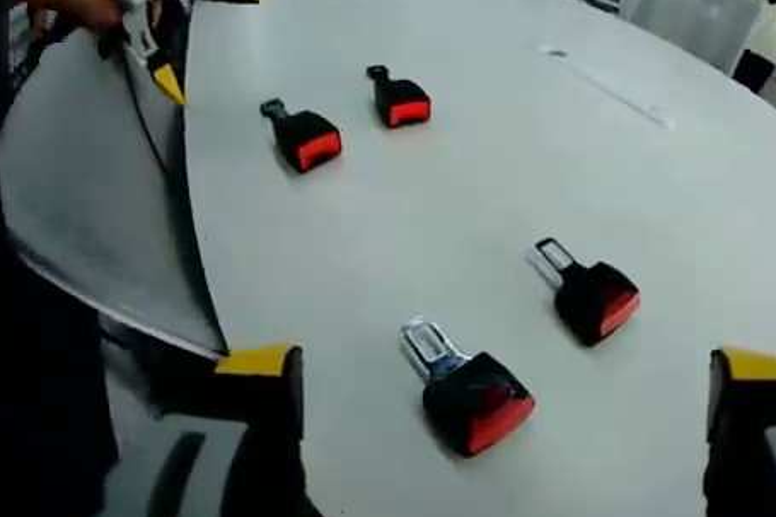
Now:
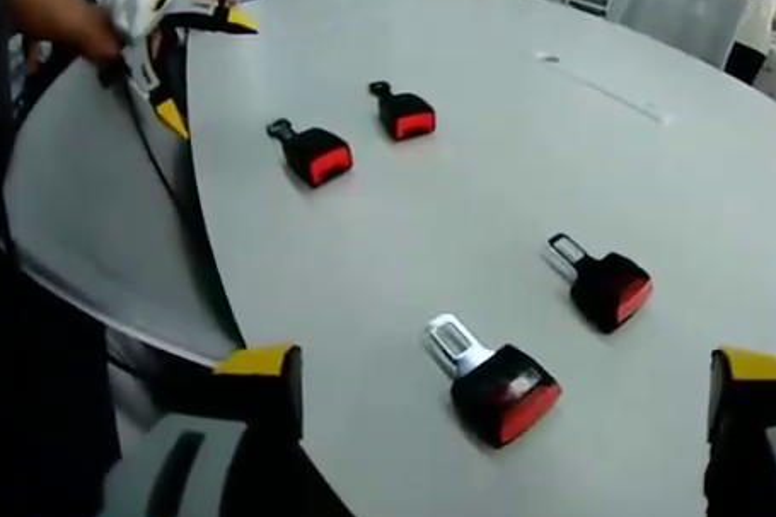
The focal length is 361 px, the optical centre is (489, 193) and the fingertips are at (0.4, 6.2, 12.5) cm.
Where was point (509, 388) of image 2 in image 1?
[482, 397]
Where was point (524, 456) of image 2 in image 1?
[495, 466]
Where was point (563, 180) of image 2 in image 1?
[557, 180]
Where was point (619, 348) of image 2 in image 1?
[602, 362]
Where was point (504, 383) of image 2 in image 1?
[477, 392]
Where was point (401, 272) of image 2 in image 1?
[383, 267]
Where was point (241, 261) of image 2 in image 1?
[225, 244]
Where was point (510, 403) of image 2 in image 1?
[482, 413]
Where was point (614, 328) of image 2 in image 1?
[597, 341]
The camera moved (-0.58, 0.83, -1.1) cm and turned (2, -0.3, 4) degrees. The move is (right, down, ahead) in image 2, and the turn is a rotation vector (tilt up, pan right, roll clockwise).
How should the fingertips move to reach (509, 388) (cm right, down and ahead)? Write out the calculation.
Same point in image 1: (482, 397)
Lens distortion: too large to triangulate
Depth: about 17.3 cm
Right of the camera: about 1.0 cm
Down from the camera: about 10.4 cm
Offset = (right, down, depth) - fingertips = (1.0, 10.4, 17.3) - (0.4, 6.2, 12.5) = (0.6, 4.2, 4.8) cm
Would closing now pinch that exact spot? no
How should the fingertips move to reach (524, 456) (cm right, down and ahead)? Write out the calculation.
Same point in image 1: (495, 466)
Lens distortion: too large to triangulate
Depth: about 16.7 cm
Right of the camera: about 2.0 cm
Down from the camera: about 15.1 cm
Offset = (right, down, depth) - fingertips = (2.0, 15.1, 16.7) - (0.4, 6.2, 12.5) = (1.6, 8.9, 4.2) cm
Would closing now pinch that exact spot? no
